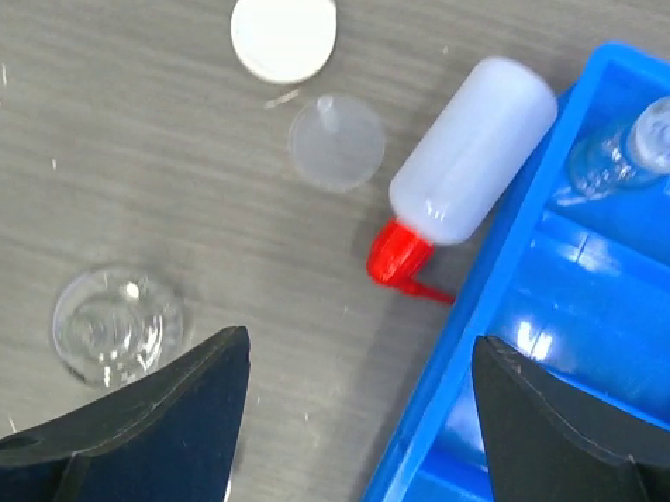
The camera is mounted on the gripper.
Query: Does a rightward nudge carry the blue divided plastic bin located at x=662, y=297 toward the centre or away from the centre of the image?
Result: Away from the centre
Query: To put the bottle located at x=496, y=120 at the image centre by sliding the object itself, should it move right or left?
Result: Left
